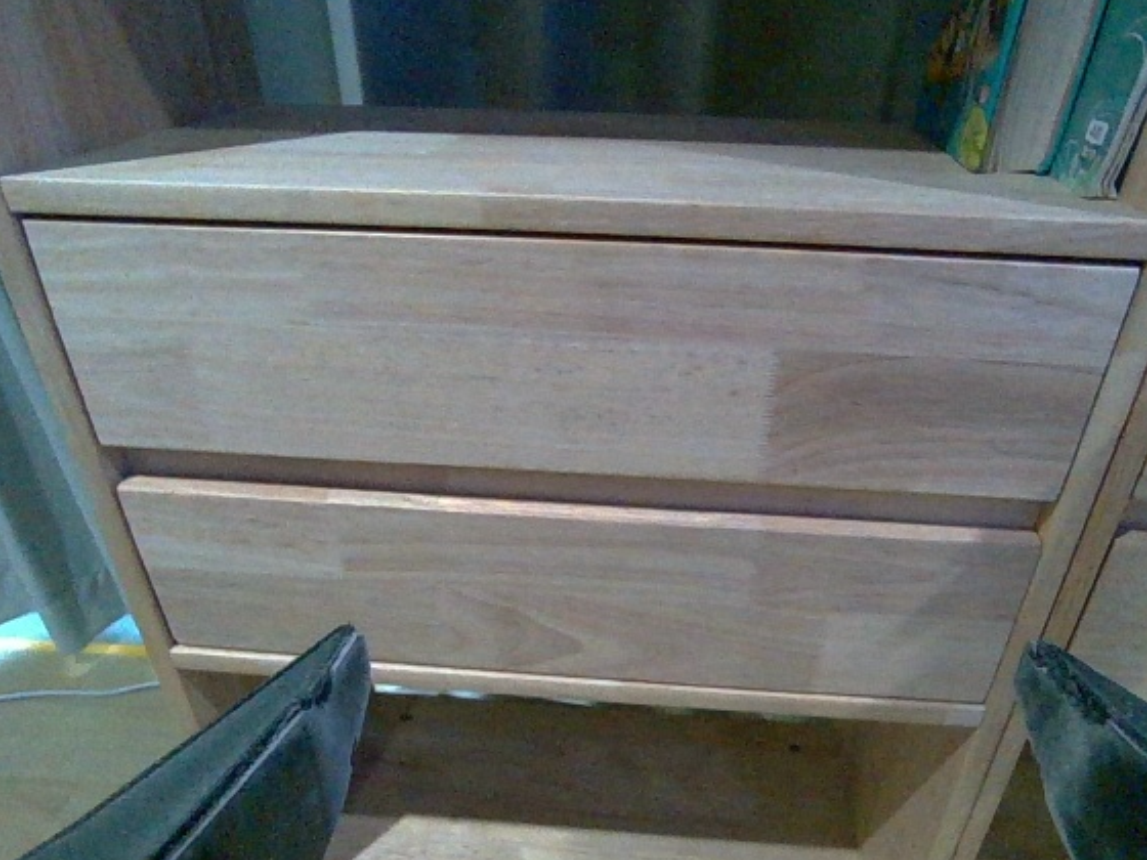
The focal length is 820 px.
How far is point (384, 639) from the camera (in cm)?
54.7
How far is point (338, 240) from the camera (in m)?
0.403
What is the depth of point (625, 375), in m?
0.426
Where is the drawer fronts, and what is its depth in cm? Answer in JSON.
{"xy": [578, 349], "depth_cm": 42.1}
